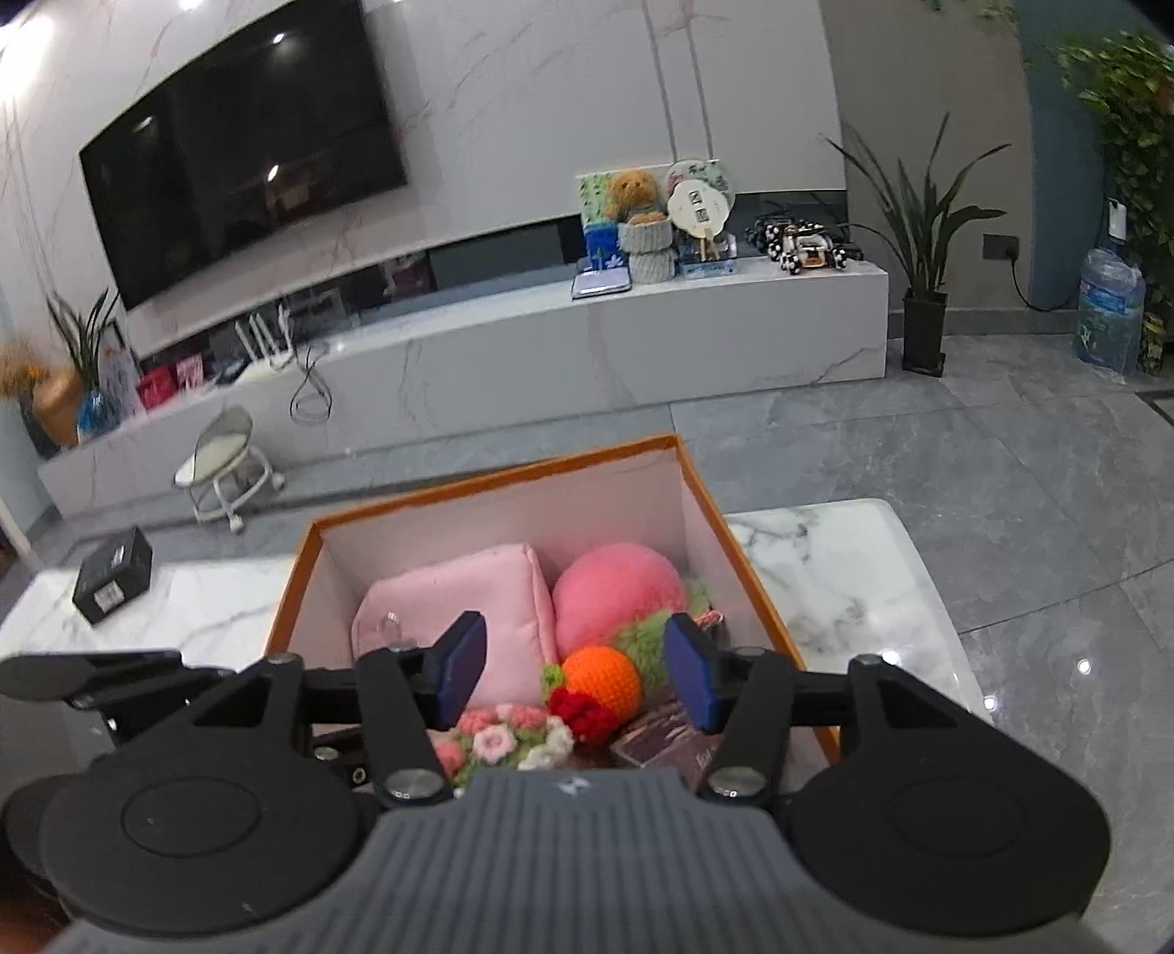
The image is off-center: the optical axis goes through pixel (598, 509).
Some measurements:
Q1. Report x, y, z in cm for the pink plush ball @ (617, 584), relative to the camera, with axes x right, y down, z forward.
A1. (2.0, 4.6, 27.9)

